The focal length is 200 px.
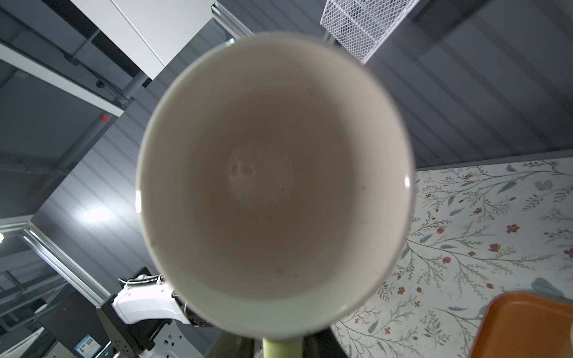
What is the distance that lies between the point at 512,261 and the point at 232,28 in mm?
963

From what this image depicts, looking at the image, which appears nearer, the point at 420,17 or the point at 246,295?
the point at 246,295

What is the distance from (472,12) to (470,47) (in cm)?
5.5

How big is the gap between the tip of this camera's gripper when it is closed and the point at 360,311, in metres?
0.497

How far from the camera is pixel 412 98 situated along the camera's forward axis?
50.3cm

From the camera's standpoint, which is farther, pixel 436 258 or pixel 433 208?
pixel 433 208

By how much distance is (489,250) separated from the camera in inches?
13.32

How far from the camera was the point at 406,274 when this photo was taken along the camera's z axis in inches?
17.23

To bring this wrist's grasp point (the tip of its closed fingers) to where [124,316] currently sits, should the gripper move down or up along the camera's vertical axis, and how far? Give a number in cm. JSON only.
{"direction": "down", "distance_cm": 19.0}

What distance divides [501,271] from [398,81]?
0.403 m

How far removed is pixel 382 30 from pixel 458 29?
0.165 meters

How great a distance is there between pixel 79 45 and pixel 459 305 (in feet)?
9.693

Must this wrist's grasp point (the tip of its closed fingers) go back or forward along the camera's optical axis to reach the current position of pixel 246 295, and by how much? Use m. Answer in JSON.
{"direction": "back", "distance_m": 0.023}

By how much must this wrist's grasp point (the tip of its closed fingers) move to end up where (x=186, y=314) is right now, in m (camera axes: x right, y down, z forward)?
(-0.123, 0.133, 0.186)

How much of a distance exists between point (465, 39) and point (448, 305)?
1.385 ft

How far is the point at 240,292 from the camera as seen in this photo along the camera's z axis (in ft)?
0.236

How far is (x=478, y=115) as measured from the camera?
424 millimetres

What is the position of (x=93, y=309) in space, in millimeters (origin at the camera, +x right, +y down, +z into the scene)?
(-698, 486, 768)

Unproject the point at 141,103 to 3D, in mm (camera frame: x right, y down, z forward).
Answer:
(-510, -250, 759)

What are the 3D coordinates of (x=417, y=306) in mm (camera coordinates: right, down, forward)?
(263, 231, 374)

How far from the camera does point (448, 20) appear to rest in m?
0.339

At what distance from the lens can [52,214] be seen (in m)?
0.723

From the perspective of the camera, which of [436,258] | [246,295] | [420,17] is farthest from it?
[436,258]

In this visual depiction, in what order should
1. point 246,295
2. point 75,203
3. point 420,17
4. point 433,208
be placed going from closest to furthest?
1. point 246,295
2. point 420,17
3. point 433,208
4. point 75,203

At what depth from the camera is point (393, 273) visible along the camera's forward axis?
1.535ft

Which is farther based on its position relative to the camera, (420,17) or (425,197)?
(425,197)

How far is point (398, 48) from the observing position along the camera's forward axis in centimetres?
43.1
